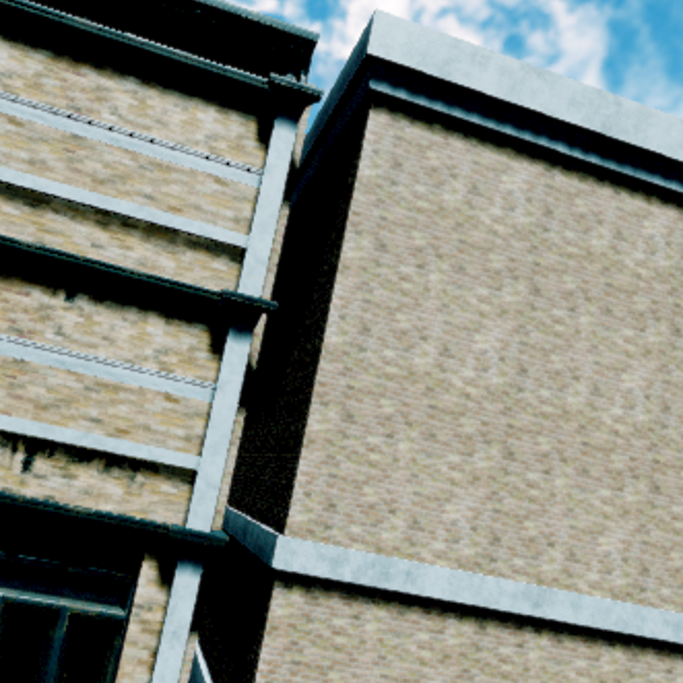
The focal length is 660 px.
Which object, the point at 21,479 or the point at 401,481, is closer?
the point at 21,479

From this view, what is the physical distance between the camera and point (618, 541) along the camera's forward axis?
30.7ft

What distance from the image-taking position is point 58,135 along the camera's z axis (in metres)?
7.85

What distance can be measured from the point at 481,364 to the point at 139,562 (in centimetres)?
513

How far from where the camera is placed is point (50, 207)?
7675mm

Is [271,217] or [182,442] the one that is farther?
[271,217]

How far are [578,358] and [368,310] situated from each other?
123 inches

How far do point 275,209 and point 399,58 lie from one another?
8.91 ft

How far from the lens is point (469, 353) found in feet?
29.9

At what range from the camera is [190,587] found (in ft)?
23.9

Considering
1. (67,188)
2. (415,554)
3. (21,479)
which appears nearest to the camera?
(21,479)

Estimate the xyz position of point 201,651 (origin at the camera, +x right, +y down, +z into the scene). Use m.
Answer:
(-2.58, 5.67, 11.43)

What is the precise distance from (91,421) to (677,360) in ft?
27.0

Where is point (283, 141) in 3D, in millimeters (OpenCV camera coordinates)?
(-774, -2496, 8564)

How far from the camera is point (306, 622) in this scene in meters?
7.83

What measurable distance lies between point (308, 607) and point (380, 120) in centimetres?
643

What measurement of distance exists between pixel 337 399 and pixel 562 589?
401cm

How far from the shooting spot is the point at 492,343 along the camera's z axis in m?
9.24

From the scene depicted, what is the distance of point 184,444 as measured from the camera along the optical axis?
770cm

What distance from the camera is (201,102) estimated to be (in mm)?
8480

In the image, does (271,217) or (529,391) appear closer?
(271,217)

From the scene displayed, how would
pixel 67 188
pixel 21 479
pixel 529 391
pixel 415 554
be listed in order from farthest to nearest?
pixel 529 391 > pixel 415 554 > pixel 67 188 > pixel 21 479

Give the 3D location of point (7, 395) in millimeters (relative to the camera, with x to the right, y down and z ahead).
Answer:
(-3838, 618, 7167)
